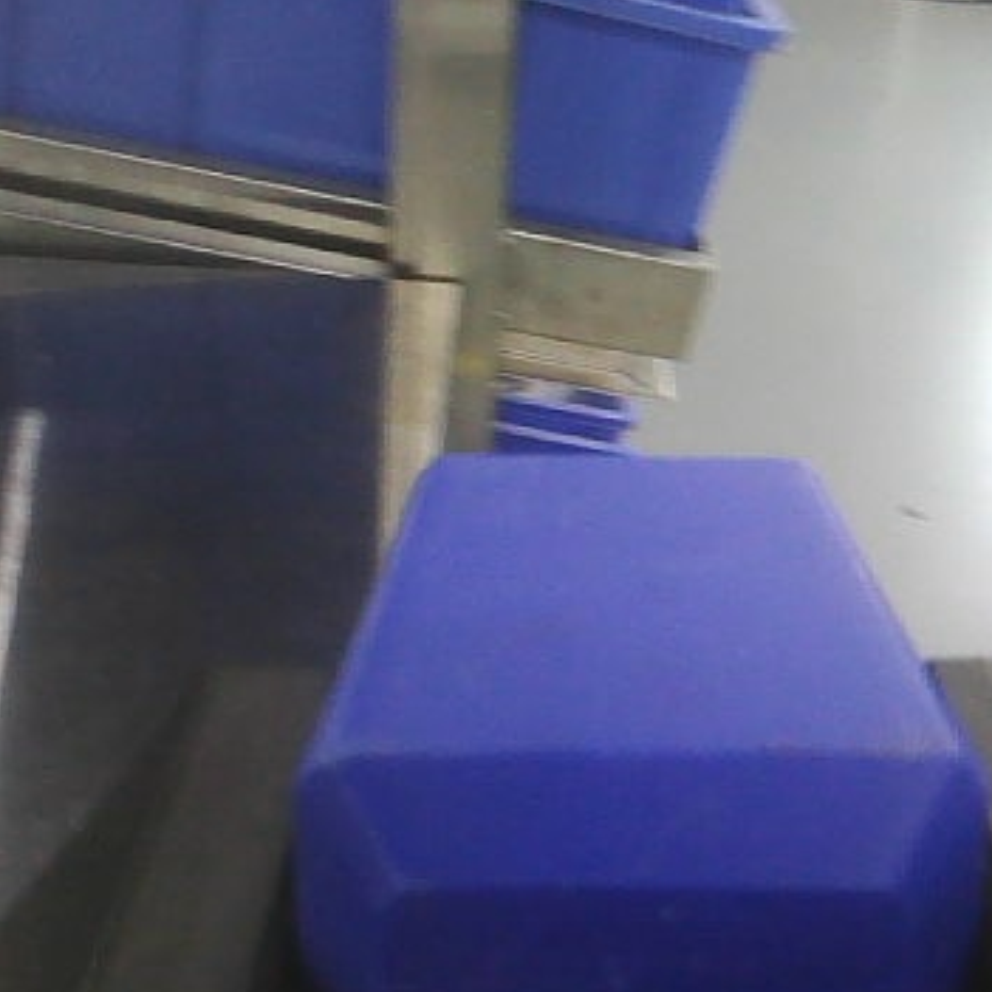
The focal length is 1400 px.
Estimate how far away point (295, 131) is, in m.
0.801
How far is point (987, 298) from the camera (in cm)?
233.0
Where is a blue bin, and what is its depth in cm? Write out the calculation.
Location: (645, 792)
Edges: (300, 780), (982, 780)
Apparent size = 982 - 300 = 682 px
True size ~ 3.9 cm
Distance from the camera = focal length * true size / apparent size = 1400 * 3.9 / 682 = 8.0 cm
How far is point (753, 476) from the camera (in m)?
0.129
